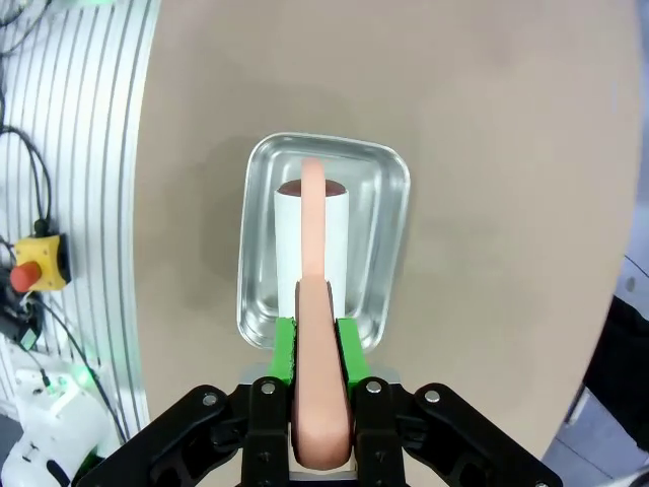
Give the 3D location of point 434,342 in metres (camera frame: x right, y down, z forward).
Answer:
(0.120, 0.101, 0.384)

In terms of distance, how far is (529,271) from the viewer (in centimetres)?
37.3

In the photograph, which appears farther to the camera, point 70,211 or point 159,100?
point 70,211

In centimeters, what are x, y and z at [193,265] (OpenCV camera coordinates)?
(-13.0, 1.5, 34.5)

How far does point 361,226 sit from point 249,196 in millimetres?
97

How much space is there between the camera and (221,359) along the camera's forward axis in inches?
14.65

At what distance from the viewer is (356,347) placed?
5.22 inches

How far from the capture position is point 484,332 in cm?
38.7

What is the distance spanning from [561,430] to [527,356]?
181.2cm

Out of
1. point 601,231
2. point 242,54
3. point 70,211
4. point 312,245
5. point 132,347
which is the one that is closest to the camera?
point 312,245

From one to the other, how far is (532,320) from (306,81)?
1.199 ft

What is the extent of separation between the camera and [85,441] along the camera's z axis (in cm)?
47.5

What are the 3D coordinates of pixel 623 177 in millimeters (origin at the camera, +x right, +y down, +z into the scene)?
(381, -94, 355)

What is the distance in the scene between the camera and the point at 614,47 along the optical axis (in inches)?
12.34

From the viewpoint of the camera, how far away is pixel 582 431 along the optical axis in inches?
63.48

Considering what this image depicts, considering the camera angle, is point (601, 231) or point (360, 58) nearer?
point (360, 58)

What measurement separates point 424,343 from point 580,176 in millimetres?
269

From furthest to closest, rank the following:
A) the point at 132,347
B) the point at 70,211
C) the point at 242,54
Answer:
the point at 132,347 → the point at 70,211 → the point at 242,54

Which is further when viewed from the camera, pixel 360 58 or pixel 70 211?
pixel 70 211

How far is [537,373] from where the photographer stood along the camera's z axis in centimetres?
41.2

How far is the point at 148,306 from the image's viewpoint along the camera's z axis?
35.2 centimetres

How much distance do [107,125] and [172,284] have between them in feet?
0.901

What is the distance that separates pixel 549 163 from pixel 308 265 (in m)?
0.318
